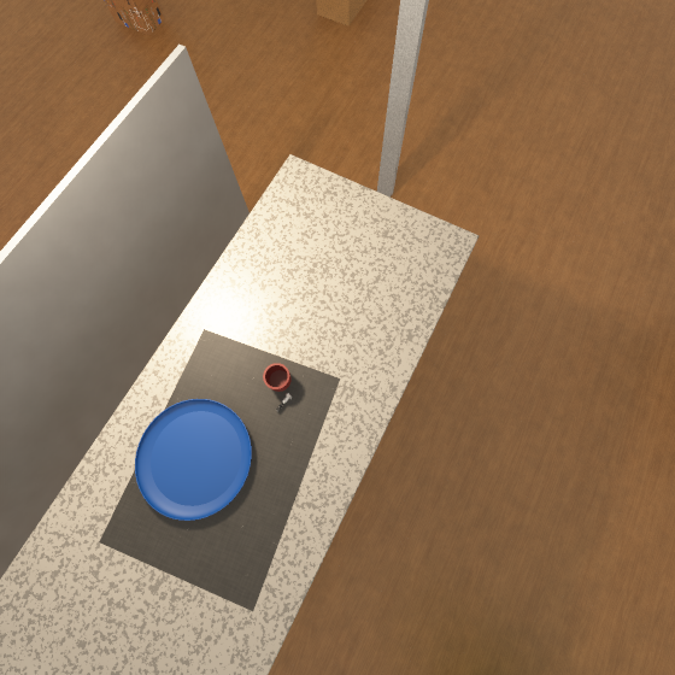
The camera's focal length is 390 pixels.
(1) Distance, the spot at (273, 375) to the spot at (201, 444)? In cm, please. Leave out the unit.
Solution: 22.5
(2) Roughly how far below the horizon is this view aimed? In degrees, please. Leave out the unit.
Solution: 73
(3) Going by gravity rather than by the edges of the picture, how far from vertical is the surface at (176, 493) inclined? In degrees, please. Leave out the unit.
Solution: 90
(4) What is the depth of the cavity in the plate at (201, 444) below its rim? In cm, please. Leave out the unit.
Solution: 1.9
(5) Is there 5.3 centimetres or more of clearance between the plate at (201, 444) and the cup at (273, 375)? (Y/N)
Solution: Y
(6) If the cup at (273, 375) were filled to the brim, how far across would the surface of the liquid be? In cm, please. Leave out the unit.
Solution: 5.2
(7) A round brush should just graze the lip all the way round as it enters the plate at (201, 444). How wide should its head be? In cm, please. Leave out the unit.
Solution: 25.8
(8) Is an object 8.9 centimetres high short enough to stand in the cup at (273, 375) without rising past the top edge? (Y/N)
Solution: N
